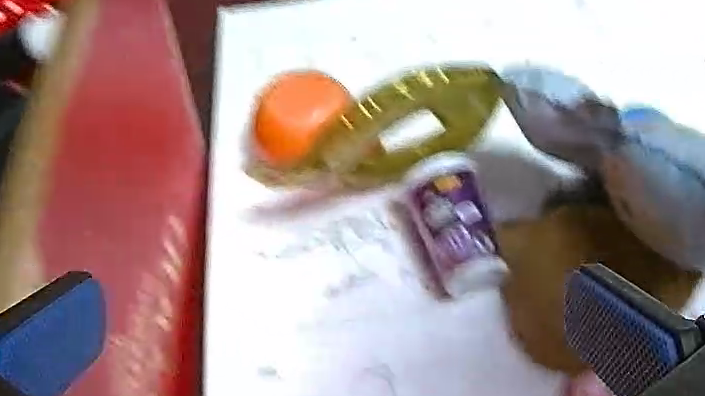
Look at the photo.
If you cut the photo vertically between the orange ball and the small purple bottle @ (454, 225), would the small purple bottle @ (454, 225) be on the left-hand piece?
No

Does nudging the orange ball toward the left edge of the picture mean closing in on the small purple bottle @ (454, 225) sideways?
No

If an object sitting exactly at the photo's centre swapped places with the red box @ (119, 120), which way would the red box @ (119, 120) move, left or right?
Right

Would a line sliding down from the top of the photo reach the small purple bottle @ (454, 225) before the orange ball?
No

